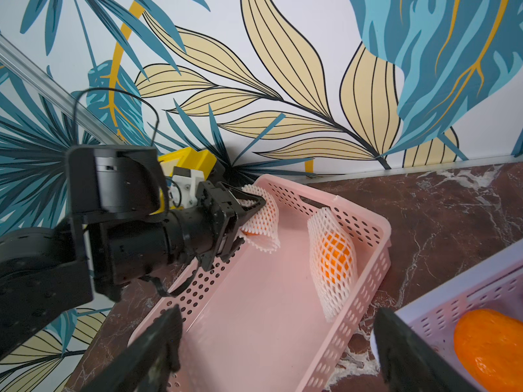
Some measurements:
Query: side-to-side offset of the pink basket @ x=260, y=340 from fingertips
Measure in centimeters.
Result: 2.4 centimeters left
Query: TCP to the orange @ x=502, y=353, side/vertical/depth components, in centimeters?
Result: 18.4 centimeters right, then 10.2 centimeters down, then 4.5 centimeters forward
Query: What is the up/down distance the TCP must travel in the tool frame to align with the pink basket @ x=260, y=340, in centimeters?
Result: 24.1 centimeters down
